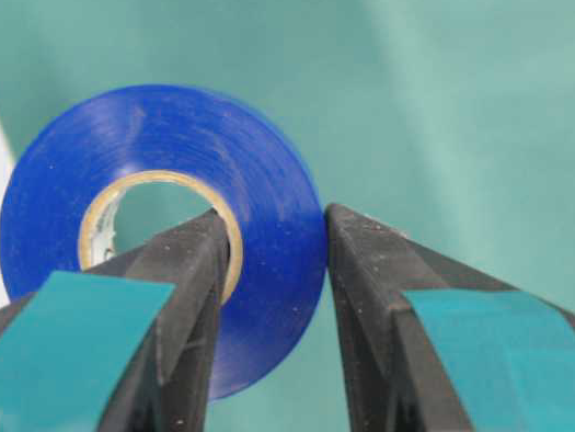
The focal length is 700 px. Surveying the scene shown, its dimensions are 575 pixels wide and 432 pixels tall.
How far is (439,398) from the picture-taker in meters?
0.071

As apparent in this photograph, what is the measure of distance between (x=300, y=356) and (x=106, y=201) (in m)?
0.108

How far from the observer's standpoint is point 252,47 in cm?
22.5

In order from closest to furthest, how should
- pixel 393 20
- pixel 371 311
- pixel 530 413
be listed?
pixel 530 413, pixel 371 311, pixel 393 20

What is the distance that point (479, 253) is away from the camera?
232mm

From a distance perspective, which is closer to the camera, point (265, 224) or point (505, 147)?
point (265, 224)

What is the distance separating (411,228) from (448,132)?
3.3cm

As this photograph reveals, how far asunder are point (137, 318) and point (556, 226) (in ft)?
0.593

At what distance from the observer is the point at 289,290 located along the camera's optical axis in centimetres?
15.7

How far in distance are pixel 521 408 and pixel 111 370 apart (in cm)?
4.1

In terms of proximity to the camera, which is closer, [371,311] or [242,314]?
[371,311]

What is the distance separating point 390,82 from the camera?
22.5 cm

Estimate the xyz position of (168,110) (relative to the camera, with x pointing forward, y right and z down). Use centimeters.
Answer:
(15.2, -2.6, -2.3)

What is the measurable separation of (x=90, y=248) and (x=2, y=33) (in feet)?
0.365

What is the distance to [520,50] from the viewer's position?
0.730ft

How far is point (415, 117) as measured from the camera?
0.227 metres

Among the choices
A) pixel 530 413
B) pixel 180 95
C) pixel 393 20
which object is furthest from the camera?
pixel 393 20

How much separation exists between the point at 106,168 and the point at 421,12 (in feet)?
0.395

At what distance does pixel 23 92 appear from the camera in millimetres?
230

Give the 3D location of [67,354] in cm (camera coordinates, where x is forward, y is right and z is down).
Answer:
(7.5, -2.4, 1.5)

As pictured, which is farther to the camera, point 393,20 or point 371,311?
point 393,20

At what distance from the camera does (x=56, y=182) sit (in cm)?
15.4

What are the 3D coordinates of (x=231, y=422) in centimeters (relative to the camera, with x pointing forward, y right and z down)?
(24.3, -1.9, 7.2)
